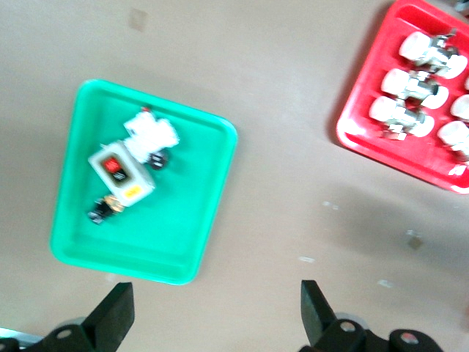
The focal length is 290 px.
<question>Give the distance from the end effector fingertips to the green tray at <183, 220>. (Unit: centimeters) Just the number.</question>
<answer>39.0</answer>
